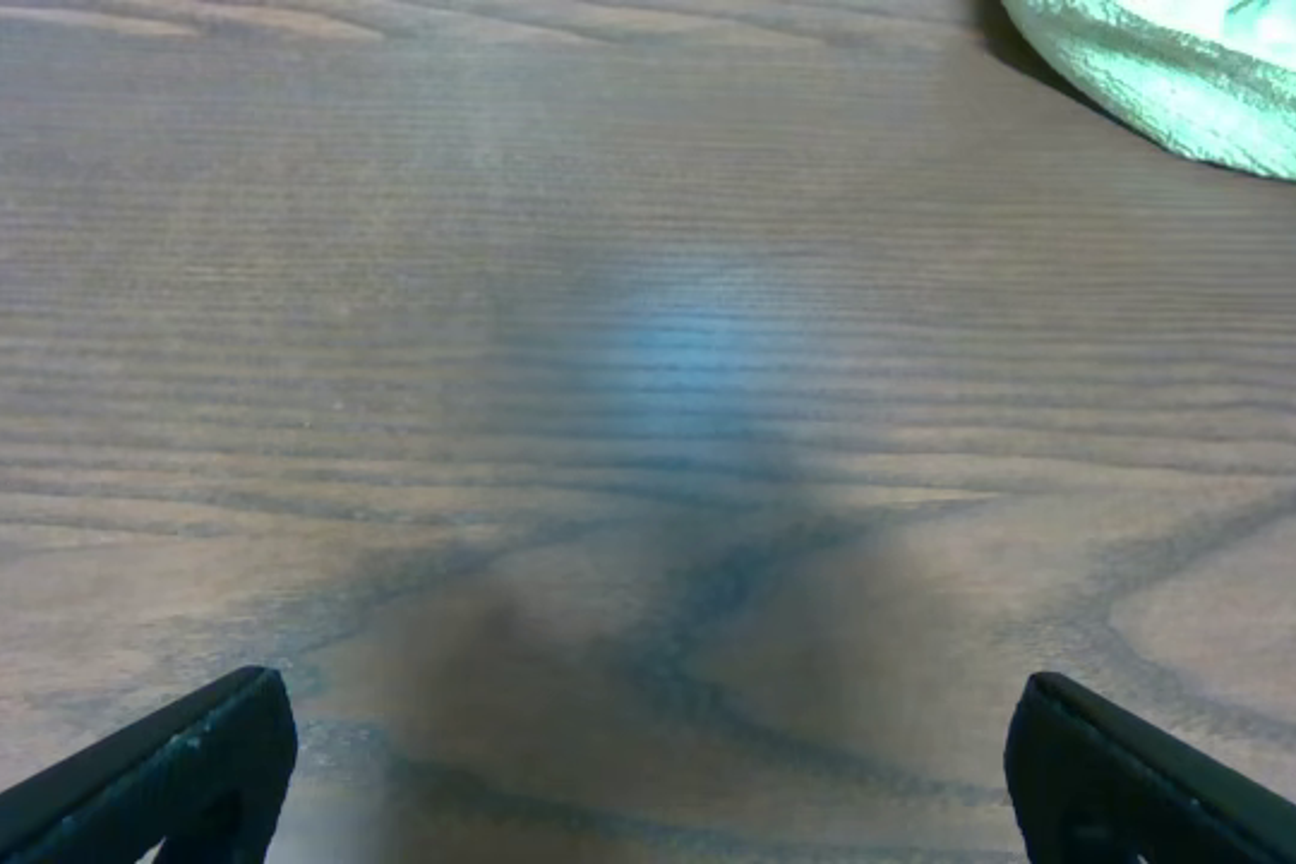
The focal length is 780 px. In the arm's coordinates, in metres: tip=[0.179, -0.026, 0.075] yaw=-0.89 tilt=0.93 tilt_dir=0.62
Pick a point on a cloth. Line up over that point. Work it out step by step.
Cloth: at (1258, 82)
Going straight down, the gripper lands at: (602, 764)
Error right in the image ≈ 0.238 m
Error up in the image ≈ 0.240 m
Image right, in the arm's axes = (cos(yaw), sin(yaw)) = (cos(-0.89), sin(-0.89)) = (0.629, -0.777)
Image up, in the arm's axes = (-sin(yaw), cos(yaw)) = (0.777, 0.629)
Move = error right × image right + error up × image up = 0.238 × (0.629, -0.777) + 0.240 × (0.777, 0.629) = (0.336, -0.034) m
New position = tip + move = (0.179, -0.026) + (0.336, -0.034) = (0.515, -0.060) m
Distance to move = √(0.336² + (-0.034)²) = 0.338 m
Lined up before moving (within 0.02 m)? 0.338 ≥ 0.02, so no
